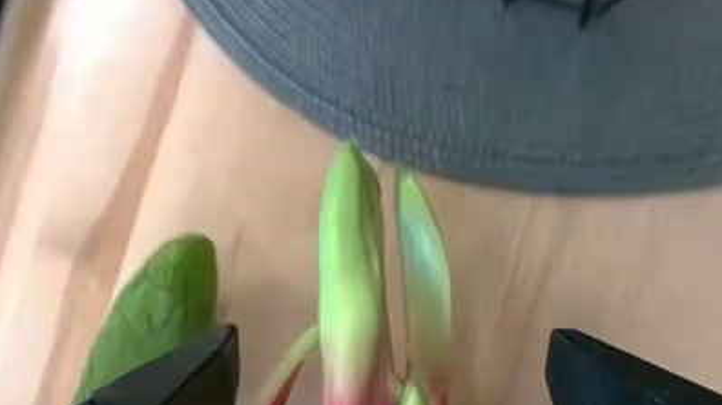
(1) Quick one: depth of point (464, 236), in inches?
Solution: Point (464, 236) is at a depth of 7.9 inches.
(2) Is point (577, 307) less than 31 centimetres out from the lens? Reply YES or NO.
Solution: YES
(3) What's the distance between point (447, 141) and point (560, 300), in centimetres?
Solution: Taking depth into account, point (447, 141) and point (560, 300) are 6.5 centimetres apart.
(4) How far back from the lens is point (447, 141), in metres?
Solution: The range from the camera to point (447, 141) is 0.206 metres.
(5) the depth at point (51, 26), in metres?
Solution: Relative to the camera, point (51, 26) sits at a depth of 0.251 metres.
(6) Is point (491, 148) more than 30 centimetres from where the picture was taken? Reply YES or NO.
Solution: NO
